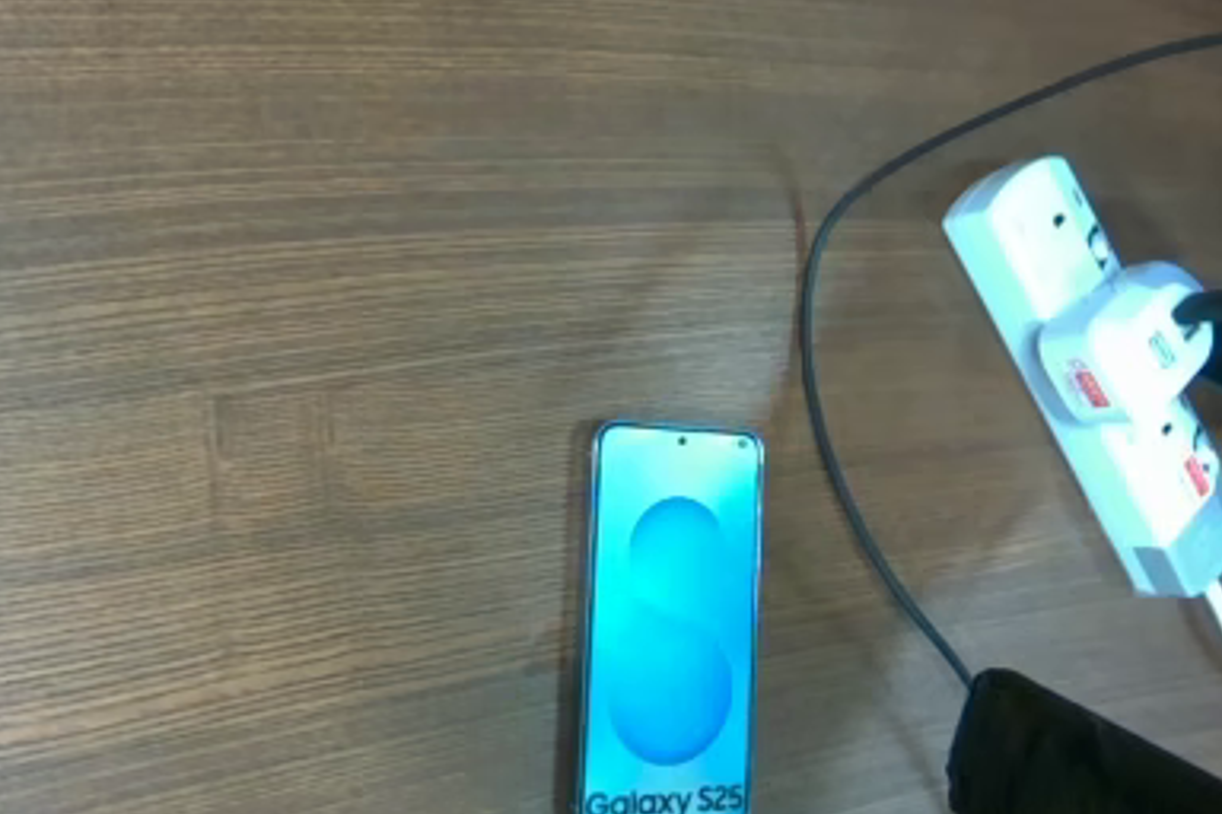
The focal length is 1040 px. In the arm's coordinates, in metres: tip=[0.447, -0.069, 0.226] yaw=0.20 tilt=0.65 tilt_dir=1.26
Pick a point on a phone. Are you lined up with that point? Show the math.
Phone: pixel (673, 593)
Spot straight below the gripper: (189, 542)
Offset right in the picture ≈ 0.167 m
Offset up in the picture ≈ -0.020 m
Picture right, in the arm's axes = (cos(yaw), sin(yaw)) = (cos(0.20), sin(0.20)) = (0.980, 0.199)
Picture up, in the arm's axes = (-sin(yaw), cos(yaw)) = (-0.199, 0.980)
Move = offset right × picture right + offset up × picture up = 0.167 × (0.980, 0.199) + (-0.020) × (-0.199, 0.980) = (0.168, 0.014) m
Goal = tip + move = (0.447, -0.069) + (0.168, 0.014) = (0.615, -0.055) m
Distance to move = √(0.168² + 0.014²) = 0.169 m
Lined up (within 0.02 m)? 0.169 ≥ 0.02, so no
